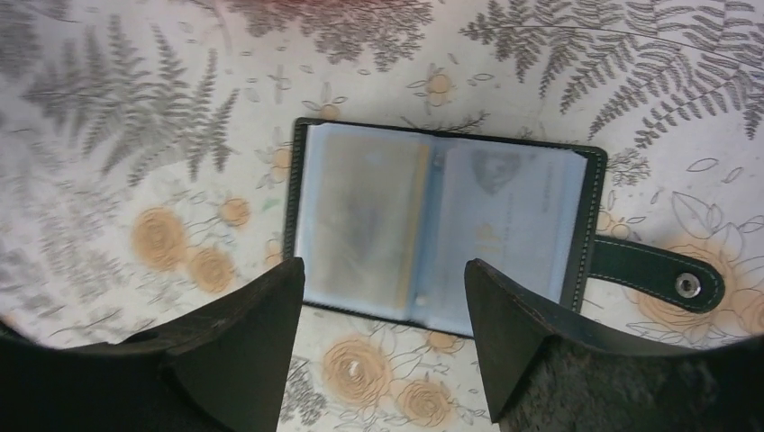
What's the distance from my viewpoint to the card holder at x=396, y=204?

198 millimetres.

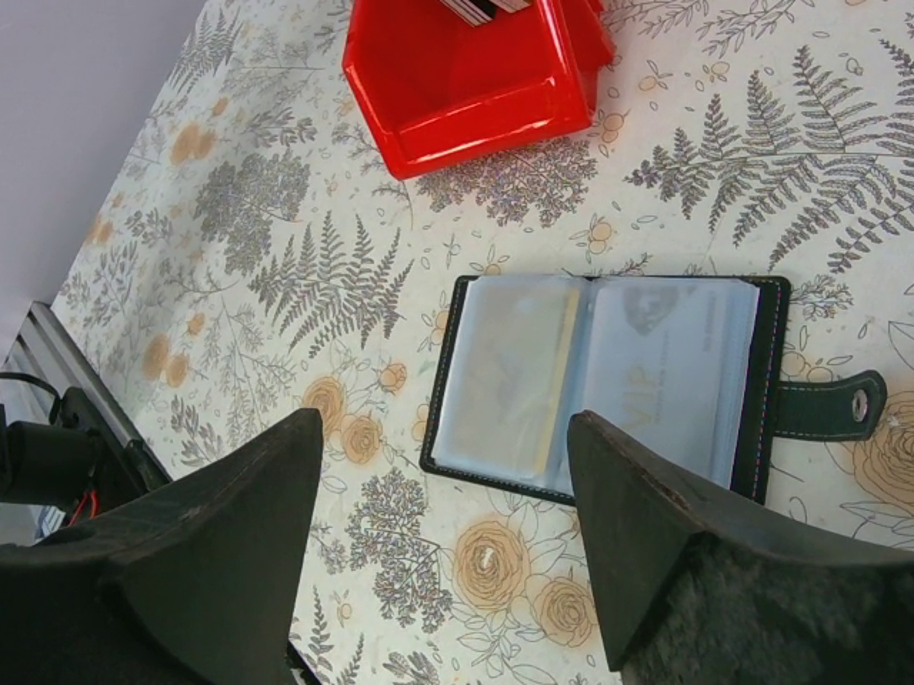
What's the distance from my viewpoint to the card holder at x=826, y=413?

219 millimetres.

